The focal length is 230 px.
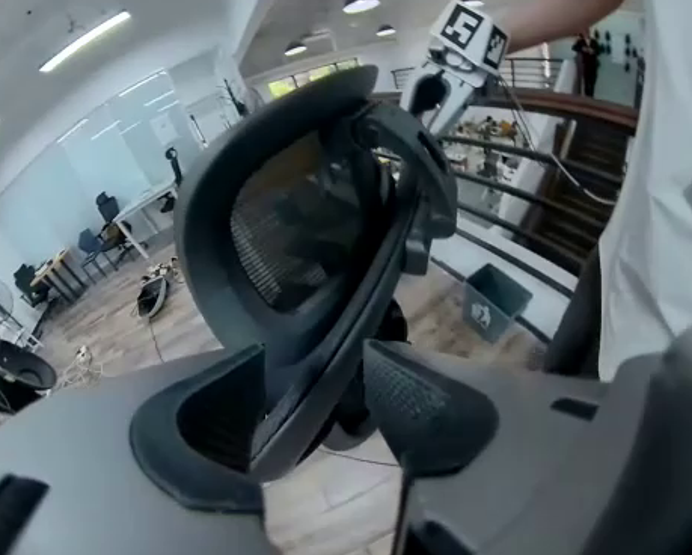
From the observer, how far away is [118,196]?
8.037ft

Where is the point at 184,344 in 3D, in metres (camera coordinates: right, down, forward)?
(-1.208, 0.561, 1.483)

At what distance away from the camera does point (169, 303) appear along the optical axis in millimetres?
1828

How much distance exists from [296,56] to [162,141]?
467.7 centimetres

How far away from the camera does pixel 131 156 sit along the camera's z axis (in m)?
2.277

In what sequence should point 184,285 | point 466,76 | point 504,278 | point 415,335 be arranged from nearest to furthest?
point 466,76, point 504,278, point 415,335, point 184,285

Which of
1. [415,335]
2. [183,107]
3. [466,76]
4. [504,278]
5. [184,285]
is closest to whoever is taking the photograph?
[466,76]

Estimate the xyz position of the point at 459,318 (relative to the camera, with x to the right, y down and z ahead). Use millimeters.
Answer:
(603, 231, 1186)

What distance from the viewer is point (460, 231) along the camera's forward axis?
1298mm

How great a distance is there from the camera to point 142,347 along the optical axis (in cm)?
150.1

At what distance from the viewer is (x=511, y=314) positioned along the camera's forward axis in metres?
0.987

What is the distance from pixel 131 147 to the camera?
2210 millimetres

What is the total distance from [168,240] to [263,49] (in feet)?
18.131

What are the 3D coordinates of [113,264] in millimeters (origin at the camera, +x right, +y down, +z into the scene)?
(-3940, -51, 2734)

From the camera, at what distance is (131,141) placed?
2.161m

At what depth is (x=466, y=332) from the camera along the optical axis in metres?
1.128

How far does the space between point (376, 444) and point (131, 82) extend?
15.956 ft

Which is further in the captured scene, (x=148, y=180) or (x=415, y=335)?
(x=148, y=180)

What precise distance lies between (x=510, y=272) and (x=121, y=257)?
5017 millimetres

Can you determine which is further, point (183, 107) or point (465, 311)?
point (183, 107)

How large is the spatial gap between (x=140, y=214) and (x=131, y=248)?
62.9 cm

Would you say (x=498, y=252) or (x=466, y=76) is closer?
(x=466, y=76)

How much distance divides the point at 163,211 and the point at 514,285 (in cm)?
402.3
